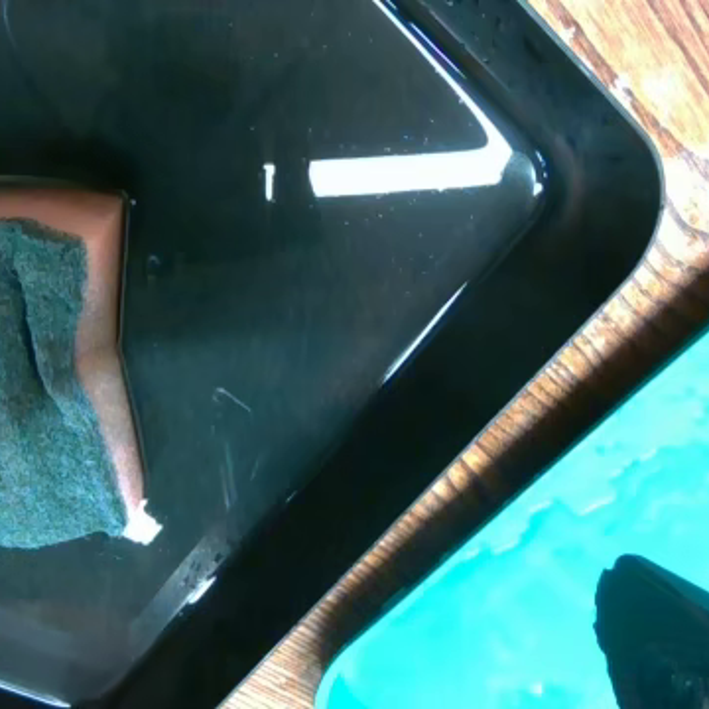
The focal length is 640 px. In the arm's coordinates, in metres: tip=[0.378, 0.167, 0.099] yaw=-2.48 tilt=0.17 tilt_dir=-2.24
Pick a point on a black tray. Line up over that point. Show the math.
Black tray: at (310, 296)
Going straight down, the gripper lands at: (233, 329)
Error right in the image ≈ 0.024 m
Error up in the image ≈ 0.009 m
Image right, in the arm's axes = (cos(yaw), sin(yaw)) = (cos(-2.48), sin(-2.48)) = (-0.789, -0.614)
Image up, in the arm's axes = (-sin(yaw), cos(yaw)) = (0.614, -0.789)
Move = error right * image right + error up * image up = 0.024 * (-0.789, -0.614) + 0.009 * (0.614, -0.789) = (-0.013, -0.022) m
Target = tip + move = (0.378, 0.167) + (-0.013, -0.022) = (0.365, 0.145) m
Distance to move = sqrt((-0.013)^2 + (-0.022)^2) = 0.026 m
Lined up to begin with (within 0.02 m)? 0.026 >= 0.02, so no
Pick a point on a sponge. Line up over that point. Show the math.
Sponge: at (34, 385)
Going straight down, the gripper lands at: (233, 329)
Error right in the image ≈ -0.051 m
Error up in the image ≈ -0.002 m
Image right, in the arm's axes = (cos(yaw), sin(yaw)) = (cos(-2.48), sin(-2.48)) = (-0.789, -0.614)
Image up, in the arm's axes = (-sin(yaw), cos(yaw)) = (0.614, -0.789)
Move = error right * image right + error up * image up = -0.051 * (-0.789, -0.614) + (-0.002) * (0.614, -0.789) = (0.039, 0.033) m
Target = tip + move = (0.378, 0.167) + (0.039, 0.033) = (0.417, 0.200) m
Distance to move = sqrt(0.039^2 + 0.033^2) = 0.051 m
Lined up to begin with (within 0.02 m)? 0.051 >= 0.02, so no
